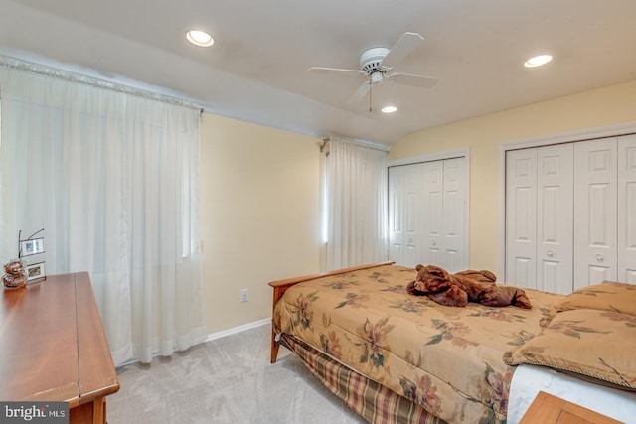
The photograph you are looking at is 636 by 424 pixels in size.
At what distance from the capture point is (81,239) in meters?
2.12

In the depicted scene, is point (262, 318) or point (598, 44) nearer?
point (598, 44)

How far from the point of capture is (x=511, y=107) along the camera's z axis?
3.01 m

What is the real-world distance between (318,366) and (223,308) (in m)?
1.48

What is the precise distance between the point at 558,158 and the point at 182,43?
3541 millimetres

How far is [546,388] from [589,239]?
95.6 inches

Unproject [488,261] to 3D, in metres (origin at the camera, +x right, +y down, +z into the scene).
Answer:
(1.99, 0.58, 3.24)

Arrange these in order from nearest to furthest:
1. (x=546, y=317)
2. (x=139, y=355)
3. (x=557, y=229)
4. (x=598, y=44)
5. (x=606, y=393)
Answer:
(x=606, y=393) → (x=546, y=317) → (x=598, y=44) → (x=139, y=355) → (x=557, y=229)

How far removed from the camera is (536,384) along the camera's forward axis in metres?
1.02

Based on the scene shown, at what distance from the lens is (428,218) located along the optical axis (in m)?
3.86

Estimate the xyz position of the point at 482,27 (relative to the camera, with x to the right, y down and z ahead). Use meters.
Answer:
(1.01, -1.14, 1.71)

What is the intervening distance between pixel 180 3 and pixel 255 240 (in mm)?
2252

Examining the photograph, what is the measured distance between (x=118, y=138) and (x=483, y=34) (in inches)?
109

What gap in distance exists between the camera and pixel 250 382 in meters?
2.10

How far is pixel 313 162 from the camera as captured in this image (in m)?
3.73

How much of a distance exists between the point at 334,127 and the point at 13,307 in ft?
10.5

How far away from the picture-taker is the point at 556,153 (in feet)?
9.30

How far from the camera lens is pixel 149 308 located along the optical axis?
7.75 feet

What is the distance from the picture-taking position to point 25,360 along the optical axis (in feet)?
2.48

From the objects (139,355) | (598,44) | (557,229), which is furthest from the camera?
(557,229)

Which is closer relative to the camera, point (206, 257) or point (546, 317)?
point (546, 317)

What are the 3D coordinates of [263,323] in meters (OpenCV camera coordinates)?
(-0.63, 1.30, 3.23)
